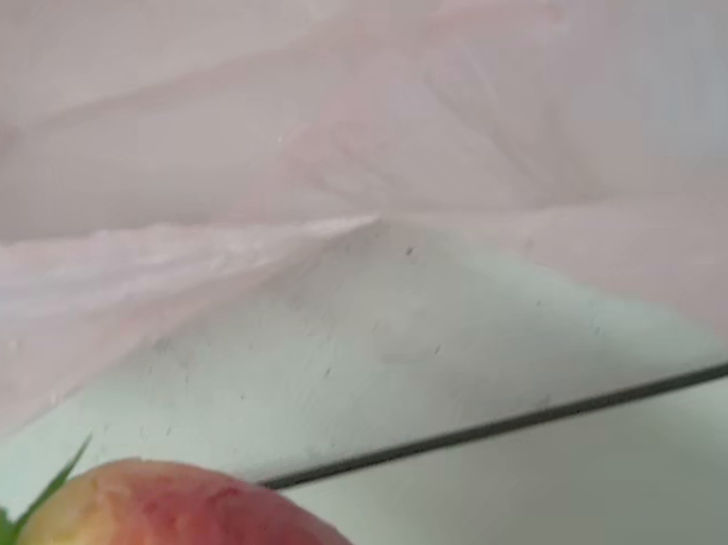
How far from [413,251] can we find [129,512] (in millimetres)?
161

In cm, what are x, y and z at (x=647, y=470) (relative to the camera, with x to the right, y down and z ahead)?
(6.7, 4.7, 21.2)

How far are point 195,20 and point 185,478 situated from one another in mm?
202

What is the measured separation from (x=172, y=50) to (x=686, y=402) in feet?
0.585

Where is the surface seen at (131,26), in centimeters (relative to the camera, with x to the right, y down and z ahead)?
(-8.1, -8.0, 25.2)

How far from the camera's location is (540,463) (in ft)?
0.695

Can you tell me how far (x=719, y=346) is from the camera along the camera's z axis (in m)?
0.223

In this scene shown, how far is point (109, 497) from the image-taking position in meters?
0.077

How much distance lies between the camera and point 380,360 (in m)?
0.221

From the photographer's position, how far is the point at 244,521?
3.14 inches

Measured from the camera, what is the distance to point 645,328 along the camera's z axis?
0.224 meters

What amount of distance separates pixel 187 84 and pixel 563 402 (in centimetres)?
14.4

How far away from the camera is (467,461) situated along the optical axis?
0.694 ft

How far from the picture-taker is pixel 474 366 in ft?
0.725

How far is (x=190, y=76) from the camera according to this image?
24.6 centimetres

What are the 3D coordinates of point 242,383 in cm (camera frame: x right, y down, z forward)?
(-3.6, 3.1, 21.9)

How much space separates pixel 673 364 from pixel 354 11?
5.23 inches
